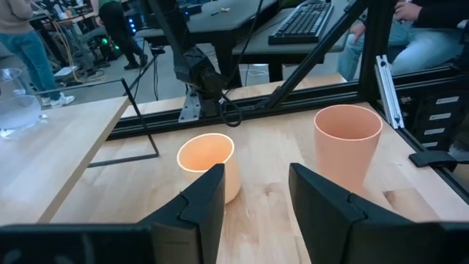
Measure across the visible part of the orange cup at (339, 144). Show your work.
Actual size ~ 6.8 cm
Edge pixels: (315, 137), (373, 154)
Apparent size = sqrt((373 - 315)**2 + (154 - 137)**2) = 60 px
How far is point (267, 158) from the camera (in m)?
0.447
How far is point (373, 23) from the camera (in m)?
0.444
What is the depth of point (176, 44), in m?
0.455
